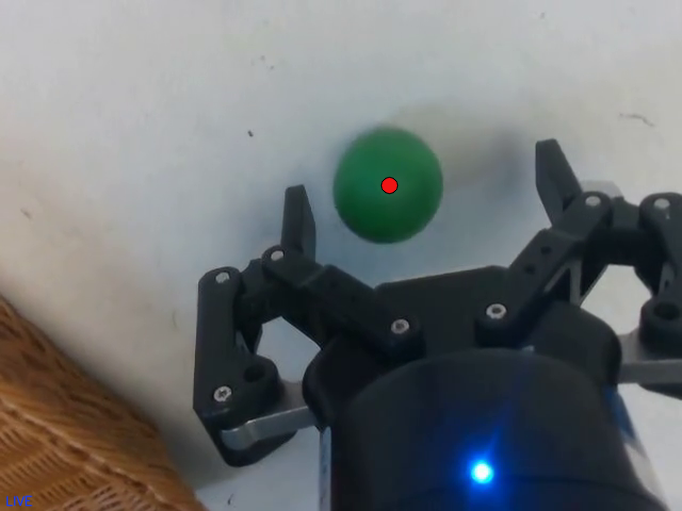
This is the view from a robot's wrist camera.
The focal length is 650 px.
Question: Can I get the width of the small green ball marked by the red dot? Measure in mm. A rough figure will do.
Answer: 41

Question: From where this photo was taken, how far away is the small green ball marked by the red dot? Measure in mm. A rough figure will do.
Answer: 232

